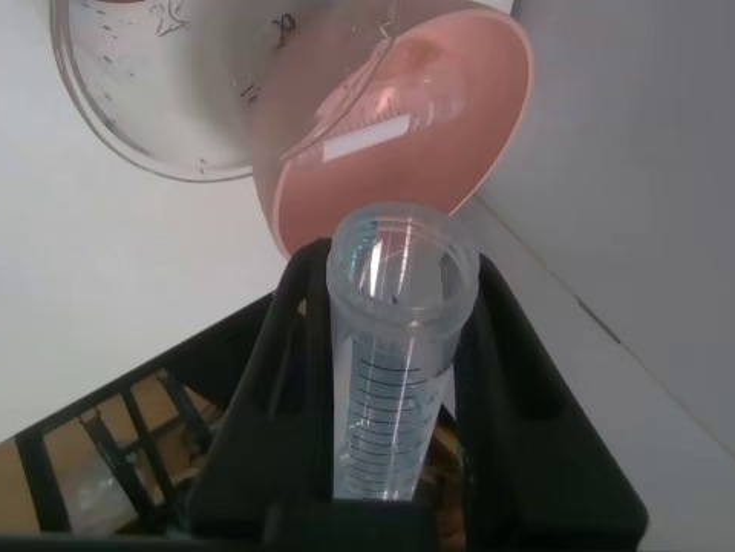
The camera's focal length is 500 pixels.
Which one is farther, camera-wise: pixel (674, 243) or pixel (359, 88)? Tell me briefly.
Pixel (674, 243).
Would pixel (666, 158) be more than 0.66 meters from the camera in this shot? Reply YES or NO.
NO
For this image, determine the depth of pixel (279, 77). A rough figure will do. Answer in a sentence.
It's 0.21 meters away.
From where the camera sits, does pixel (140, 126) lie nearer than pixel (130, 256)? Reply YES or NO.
YES
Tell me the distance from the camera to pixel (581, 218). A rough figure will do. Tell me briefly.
Estimated at 0.36 meters.
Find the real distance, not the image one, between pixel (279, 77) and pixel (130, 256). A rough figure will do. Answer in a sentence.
I'd say 0.14 meters.
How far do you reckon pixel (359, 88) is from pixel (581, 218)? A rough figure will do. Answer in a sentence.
I get 0.24 meters.
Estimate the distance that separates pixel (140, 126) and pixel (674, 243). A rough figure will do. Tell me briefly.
Best guess: 0.31 meters.
